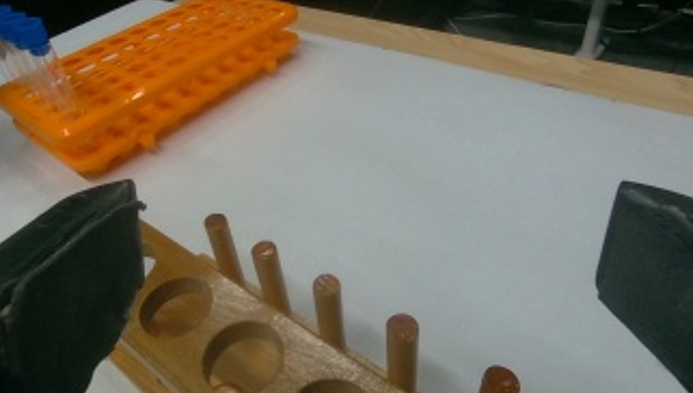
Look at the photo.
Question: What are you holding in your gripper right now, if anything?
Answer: Nothing is held between the open gripper fingers.

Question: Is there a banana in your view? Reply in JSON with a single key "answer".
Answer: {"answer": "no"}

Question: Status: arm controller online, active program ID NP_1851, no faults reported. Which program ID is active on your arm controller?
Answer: The active program ID is NP_1851.

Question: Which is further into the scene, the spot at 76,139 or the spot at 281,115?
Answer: the spot at 281,115

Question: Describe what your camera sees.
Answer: A wooden rack with round holes and upright pegs sits on a white surface between two dark gripper fingers, with an orange plastic rack holding blue-capped tubes behind it.

